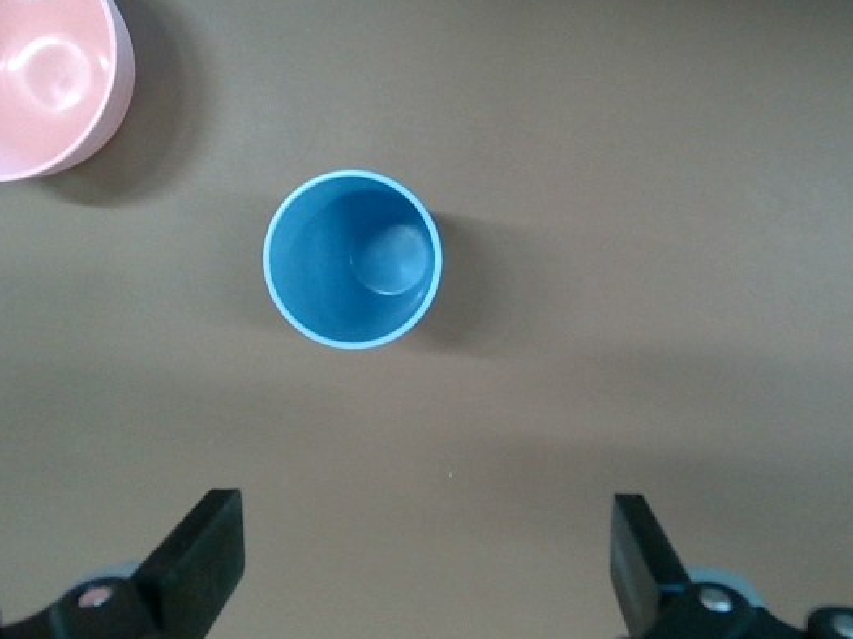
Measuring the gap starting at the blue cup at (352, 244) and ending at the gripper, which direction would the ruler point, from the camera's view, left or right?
right
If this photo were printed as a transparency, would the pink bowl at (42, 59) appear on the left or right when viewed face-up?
left
